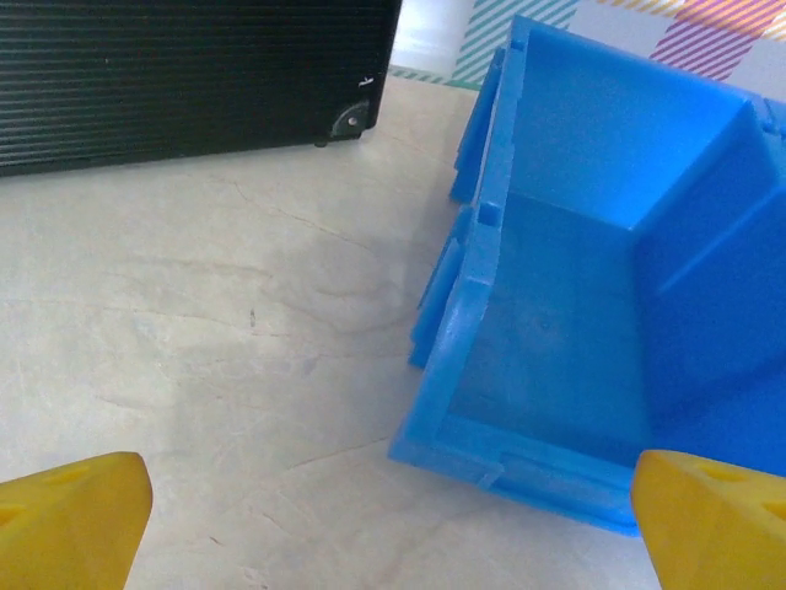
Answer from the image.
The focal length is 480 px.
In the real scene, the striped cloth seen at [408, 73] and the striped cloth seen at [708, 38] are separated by 0.266 metres, point to point.
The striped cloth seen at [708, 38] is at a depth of 0.423 metres.
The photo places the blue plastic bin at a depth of 0.321 metres.
